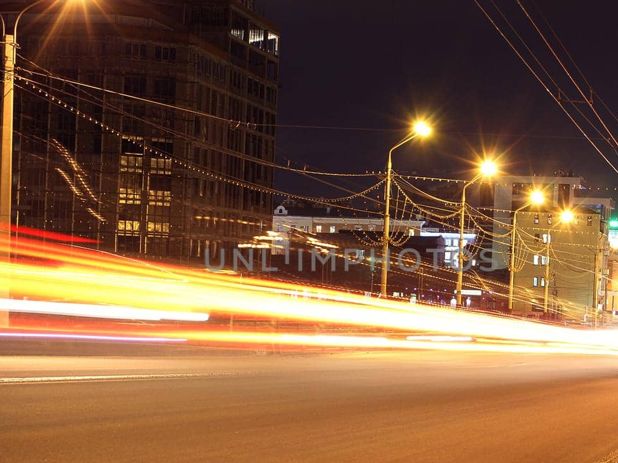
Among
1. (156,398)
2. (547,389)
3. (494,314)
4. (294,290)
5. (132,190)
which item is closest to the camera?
(156,398)

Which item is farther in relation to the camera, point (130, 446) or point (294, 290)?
point (294, 290)

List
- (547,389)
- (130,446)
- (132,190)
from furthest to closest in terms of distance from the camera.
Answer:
(132,190), (547,389), (130,446)

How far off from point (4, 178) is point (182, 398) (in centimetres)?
1280

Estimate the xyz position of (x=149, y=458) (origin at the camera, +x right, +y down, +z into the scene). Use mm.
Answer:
(-1463, 2086, 8673)

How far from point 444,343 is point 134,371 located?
70.3 ft

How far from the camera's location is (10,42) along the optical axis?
24354mm

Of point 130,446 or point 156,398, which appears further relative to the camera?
point 156,398

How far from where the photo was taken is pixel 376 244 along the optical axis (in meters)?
74.3

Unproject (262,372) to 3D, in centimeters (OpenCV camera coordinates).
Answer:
(-94, 288, 1924)

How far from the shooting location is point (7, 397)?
12436mm

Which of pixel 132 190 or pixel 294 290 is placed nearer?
pixel 294 290

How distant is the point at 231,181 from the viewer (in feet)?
236

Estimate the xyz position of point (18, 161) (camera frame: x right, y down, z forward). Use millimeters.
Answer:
(-22902, -5504, 75905)

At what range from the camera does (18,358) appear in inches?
768

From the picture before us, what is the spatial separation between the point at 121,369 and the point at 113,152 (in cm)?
6068

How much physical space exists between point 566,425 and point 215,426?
16.6ft

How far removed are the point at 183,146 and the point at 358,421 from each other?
218 feet

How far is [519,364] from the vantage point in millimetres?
26954

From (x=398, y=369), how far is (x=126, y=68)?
59.6 m

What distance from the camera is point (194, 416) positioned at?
11.6 m

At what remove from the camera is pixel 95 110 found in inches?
3042

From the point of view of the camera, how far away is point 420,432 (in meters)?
11.3
